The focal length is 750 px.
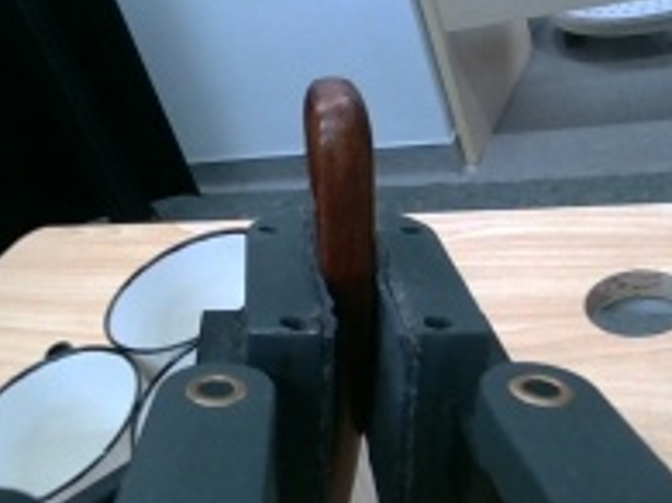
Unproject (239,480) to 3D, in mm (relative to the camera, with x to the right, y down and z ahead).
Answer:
(-8, 18, 59)

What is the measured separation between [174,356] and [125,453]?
0.150ft

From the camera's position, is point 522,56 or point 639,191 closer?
point 639,191

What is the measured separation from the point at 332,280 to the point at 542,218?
393 mm

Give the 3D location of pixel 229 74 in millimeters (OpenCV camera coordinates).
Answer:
(-262, -431, 1785)

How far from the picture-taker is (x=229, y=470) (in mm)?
60

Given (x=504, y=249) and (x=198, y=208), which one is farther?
(x=198, y=208)

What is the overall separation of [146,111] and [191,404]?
1.626 metres

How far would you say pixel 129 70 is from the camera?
1561mm

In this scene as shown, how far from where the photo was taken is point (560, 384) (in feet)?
0.243

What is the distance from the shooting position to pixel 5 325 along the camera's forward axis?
0.569 meters

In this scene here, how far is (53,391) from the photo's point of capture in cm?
33.1

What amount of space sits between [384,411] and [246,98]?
1783mm

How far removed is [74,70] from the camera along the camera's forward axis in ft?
5.117

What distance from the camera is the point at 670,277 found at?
0.391 m

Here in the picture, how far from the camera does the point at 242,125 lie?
1871 mm

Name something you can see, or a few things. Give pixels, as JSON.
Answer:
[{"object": "spoon handle", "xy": [336, 156]}]

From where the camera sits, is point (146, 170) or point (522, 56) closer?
point (146, 170)
